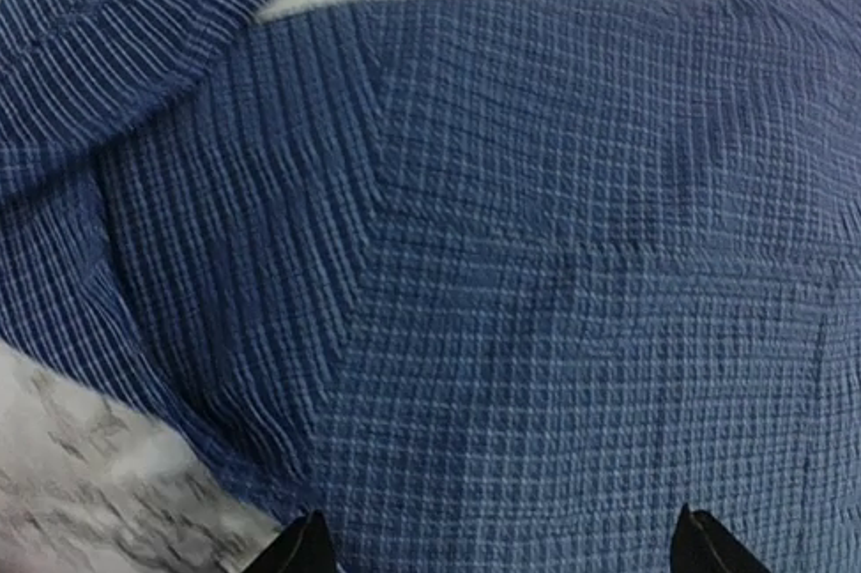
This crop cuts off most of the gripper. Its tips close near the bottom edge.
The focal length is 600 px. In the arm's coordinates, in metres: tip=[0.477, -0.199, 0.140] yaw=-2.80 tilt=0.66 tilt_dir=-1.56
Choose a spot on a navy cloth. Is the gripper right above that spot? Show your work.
Navy cloth: pixel (495, 280)
Spot straight below the gripper: (422, 443)
Offset right in the picture ≈ 0.029 m
Offset up in the picture ≈ 0.062 m
Picture right, in the arm's axes = (cos(yaw), sin(yaw)) = (cos(-2.80), sin(-2.80)) = (-0.942, -0.335)
Picture up, in the arm's axes = (-sin(yaw), cos(yaw)) = (0.335, -0.942)
Move = offset right × picture right + offset up × picture up = 0.029 × (-0.942, -0.335) + 0.062 × (0.335, -0.942) = (-0.007, -0.068) m
New position = tip + move = (0.477, -0.199) + (-0.007, -0.068) = (0.470, -0.267) m
Distance to move = √((-0.007)² + (-0.068)²) = 0.068 m
Lined up (within 0.02 m)? 0.068 ≥ 0.02, so no
